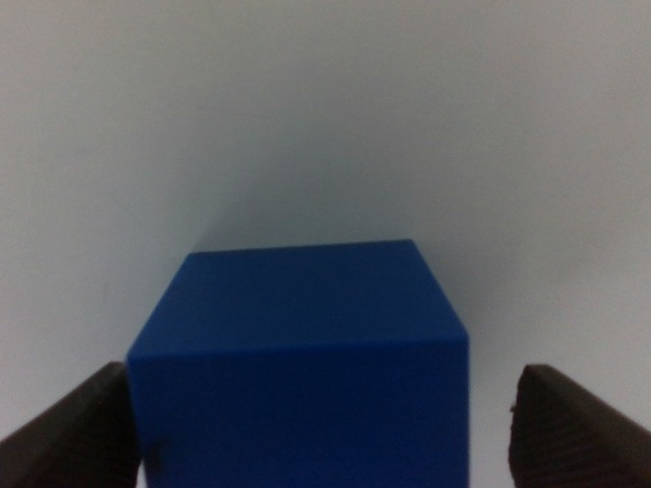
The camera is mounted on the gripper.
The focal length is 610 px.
What lateral and vertical jog brings the TCP onto the line toward the blue cube at x=296, y=359?

You point straight at the blue cube at x=296, y=359 after moving 0.6 cm left and 2.3 cm up.

Could you estimate how far the blue cube at x=296, y=359 is from the camera?

The estimated depth of the blue cube at x=296, y=359 from the camera is 9.2 cm.

